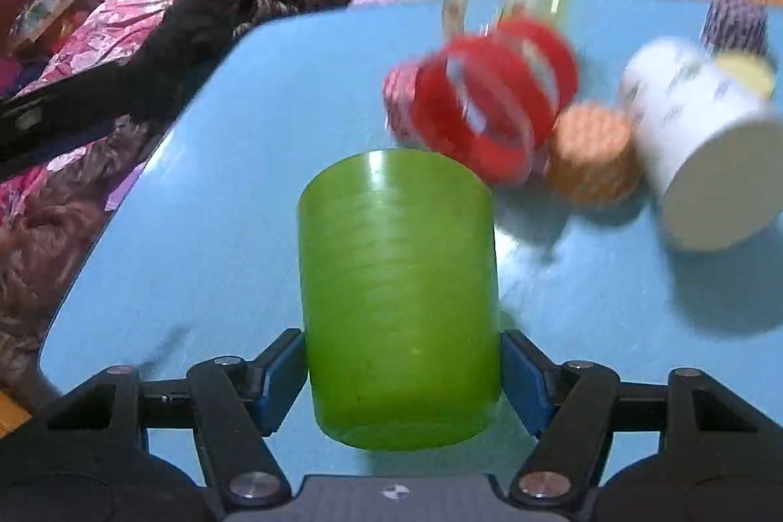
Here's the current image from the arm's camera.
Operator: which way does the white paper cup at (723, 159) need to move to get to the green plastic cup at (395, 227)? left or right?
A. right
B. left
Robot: B.
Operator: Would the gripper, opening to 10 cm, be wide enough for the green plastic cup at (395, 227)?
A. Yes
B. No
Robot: A.
